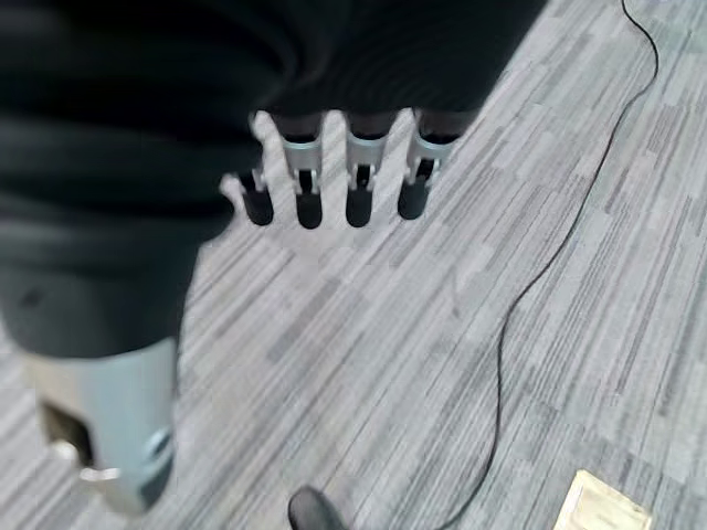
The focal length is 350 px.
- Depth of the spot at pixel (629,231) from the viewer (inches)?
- Estimated at 31.2 inches.
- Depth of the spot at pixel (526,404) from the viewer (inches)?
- Estimated at 25.0 inches.
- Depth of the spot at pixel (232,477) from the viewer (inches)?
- Estimated at 23.6 inches.
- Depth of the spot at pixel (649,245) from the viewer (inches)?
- Estimated at 30.5 inches.
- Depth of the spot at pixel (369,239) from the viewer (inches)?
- Estimated at 31.7 inches.
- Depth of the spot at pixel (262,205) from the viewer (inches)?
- Estimated at 7.0 inches.
